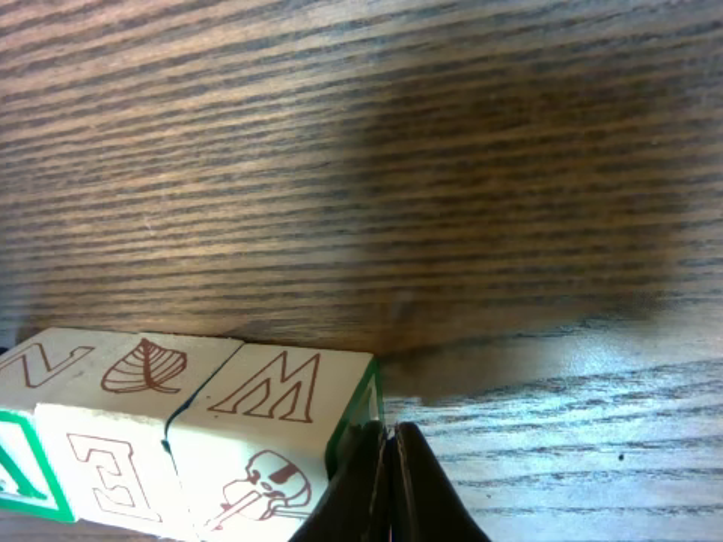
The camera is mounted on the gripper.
How far away from the viewer does the surface at (267,509) sit (cm)?

8.7 centimetres

Let me know the depth of the surface at (515,247). Answer in cm.

8.5 centimetres

between the surface at (189,342) and the surface at (680,83) which is further from camera

the surface at (189,342)

the camera and the surface at (683,194) less than 13 centimetres apart? (Y/N)

Y

Please report the distance between the lens and the surface at (414,204). Answer in cm.

8.8 centimetres

